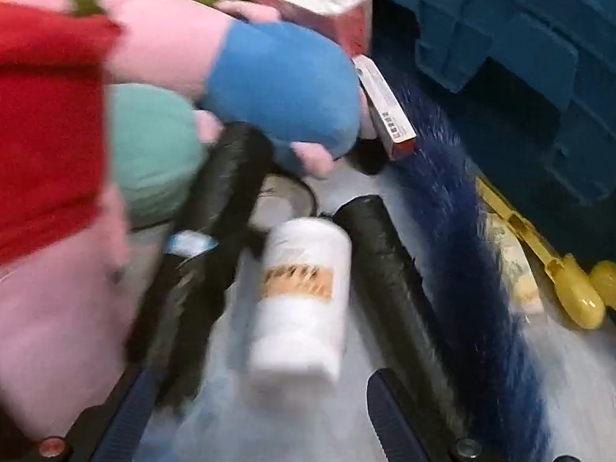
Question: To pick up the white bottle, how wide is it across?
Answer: 41 mm

